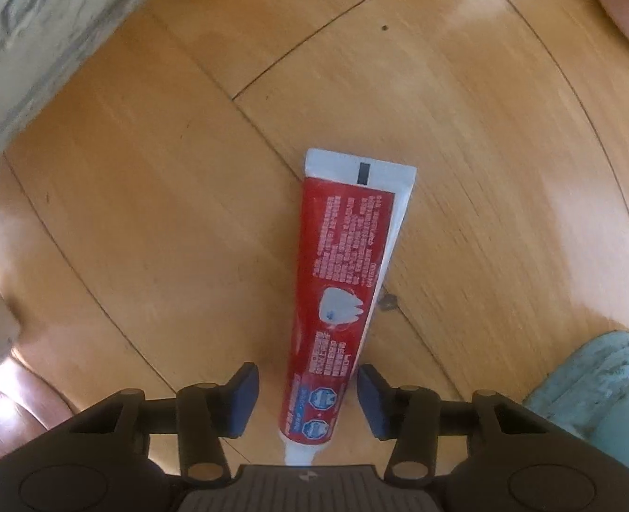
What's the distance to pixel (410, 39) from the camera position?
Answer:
0.111 m.
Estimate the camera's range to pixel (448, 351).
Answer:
0.141 m.
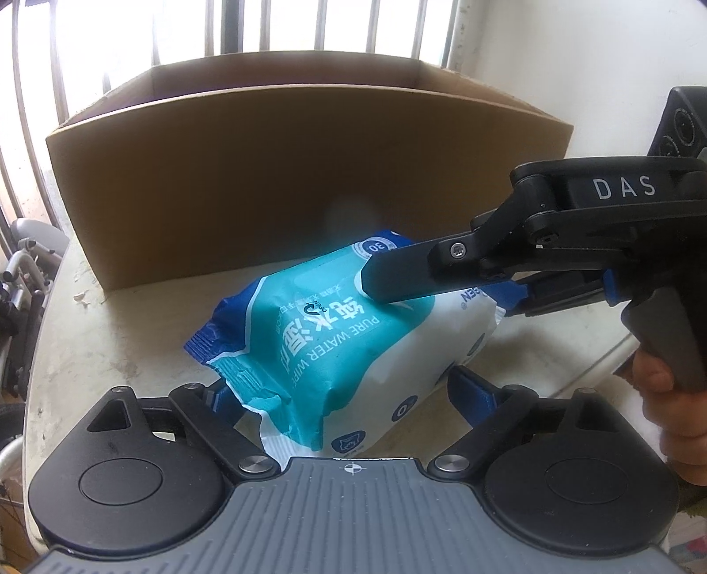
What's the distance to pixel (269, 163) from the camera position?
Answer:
0.160 m.
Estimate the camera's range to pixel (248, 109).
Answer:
0.135 m.
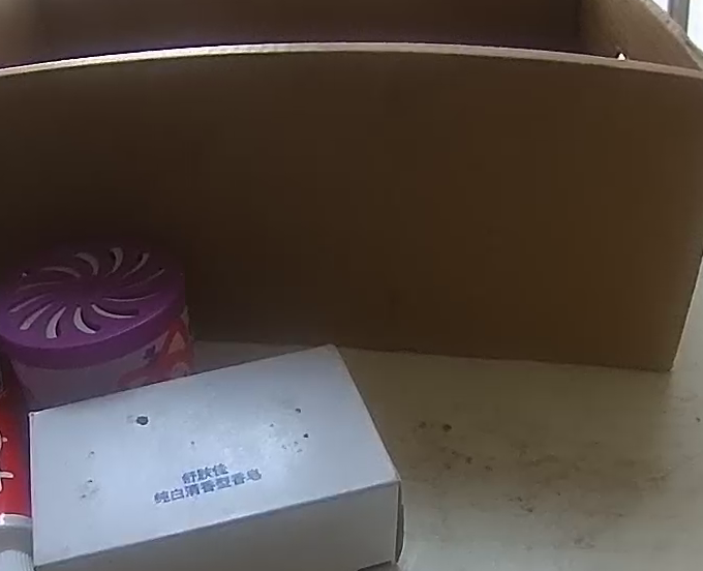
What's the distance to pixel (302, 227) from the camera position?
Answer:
0.256 m.
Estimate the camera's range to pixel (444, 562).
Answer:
0.206 m.
